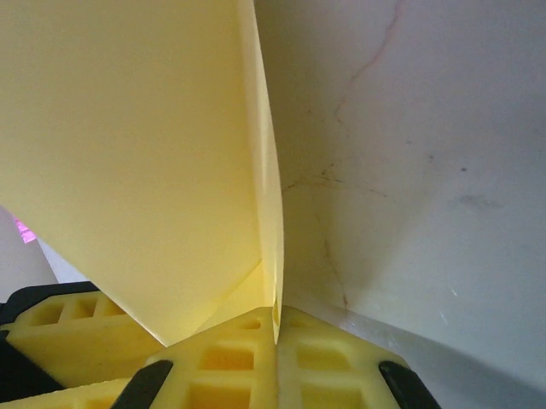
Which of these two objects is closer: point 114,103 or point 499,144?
point 499,144

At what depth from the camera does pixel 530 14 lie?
4.5cm

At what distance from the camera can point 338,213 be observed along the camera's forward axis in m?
0.082

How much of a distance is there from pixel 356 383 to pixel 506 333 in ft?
0.103

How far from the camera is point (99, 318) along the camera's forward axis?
0.388 feet

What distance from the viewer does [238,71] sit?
83 millimetres

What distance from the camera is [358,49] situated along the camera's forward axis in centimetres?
6.3

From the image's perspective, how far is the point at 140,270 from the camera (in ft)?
0.335

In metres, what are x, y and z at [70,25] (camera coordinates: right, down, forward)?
(-0.048, -0.042, 0.078)

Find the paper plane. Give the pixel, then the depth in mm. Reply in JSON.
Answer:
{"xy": [129, 152], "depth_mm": 89}

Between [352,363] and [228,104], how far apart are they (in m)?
0.066

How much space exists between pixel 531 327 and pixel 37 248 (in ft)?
2.444

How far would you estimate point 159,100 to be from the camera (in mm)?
85

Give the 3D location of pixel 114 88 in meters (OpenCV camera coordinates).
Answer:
(-0.039, -0.029, 0.084)

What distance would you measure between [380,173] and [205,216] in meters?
0.051

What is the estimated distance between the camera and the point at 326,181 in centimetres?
8.0

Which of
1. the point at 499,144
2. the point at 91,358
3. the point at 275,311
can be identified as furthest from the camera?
the point at 91,358
